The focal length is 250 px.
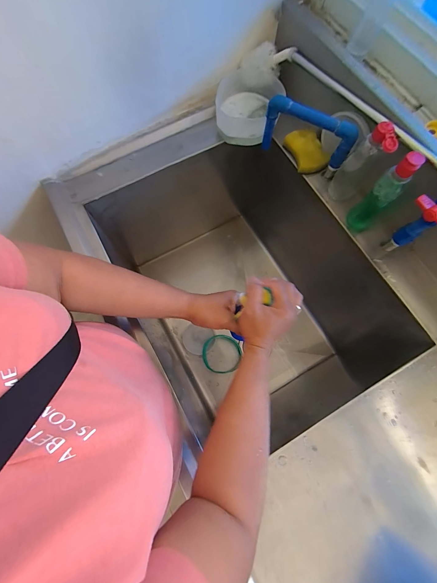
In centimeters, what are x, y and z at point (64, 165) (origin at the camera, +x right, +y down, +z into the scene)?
(-33.2, -27.0, 52.9)

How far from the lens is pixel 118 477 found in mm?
165

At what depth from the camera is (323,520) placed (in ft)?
1.256

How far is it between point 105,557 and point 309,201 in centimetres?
88.6

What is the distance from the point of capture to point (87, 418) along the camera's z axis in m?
0.193

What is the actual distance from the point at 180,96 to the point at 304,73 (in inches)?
10.70

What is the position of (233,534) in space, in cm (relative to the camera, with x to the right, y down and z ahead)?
(1.4, 23.2, 23.4)

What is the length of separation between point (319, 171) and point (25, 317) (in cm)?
60.7

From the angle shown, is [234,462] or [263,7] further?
[263,7]

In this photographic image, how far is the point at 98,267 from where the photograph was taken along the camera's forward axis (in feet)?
1.134

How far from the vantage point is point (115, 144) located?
55.7 centimetres

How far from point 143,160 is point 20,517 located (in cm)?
60.9

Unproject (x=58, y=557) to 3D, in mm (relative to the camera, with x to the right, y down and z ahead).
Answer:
(-81, 135, 123)

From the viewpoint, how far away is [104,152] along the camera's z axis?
0.555 m

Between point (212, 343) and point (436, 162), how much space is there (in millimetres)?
663

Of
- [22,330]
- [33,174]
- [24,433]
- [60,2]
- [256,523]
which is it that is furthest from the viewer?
[33,174]

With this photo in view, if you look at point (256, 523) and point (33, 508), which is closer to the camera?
point (33, 508)

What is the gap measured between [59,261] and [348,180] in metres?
0.561

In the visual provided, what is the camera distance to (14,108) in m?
0.406

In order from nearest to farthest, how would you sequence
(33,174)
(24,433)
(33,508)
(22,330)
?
(33,508) < (24,433) < (22,330) < (33,174)

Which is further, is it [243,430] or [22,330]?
[243,430]

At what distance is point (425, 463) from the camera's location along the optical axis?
1.343ft

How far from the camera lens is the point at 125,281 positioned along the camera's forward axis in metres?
0.362
